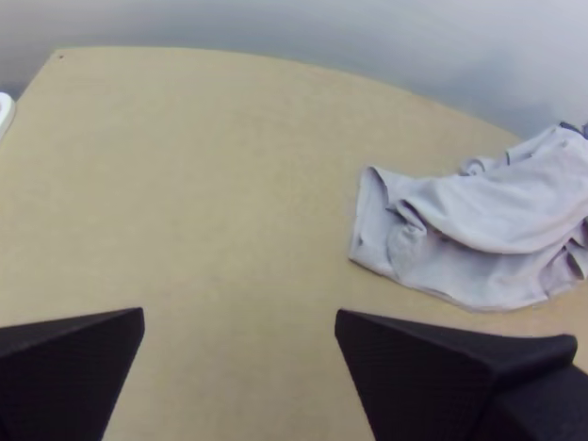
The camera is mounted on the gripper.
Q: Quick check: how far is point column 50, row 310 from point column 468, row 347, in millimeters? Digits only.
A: 274
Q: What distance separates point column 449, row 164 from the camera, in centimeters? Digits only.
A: 42.2
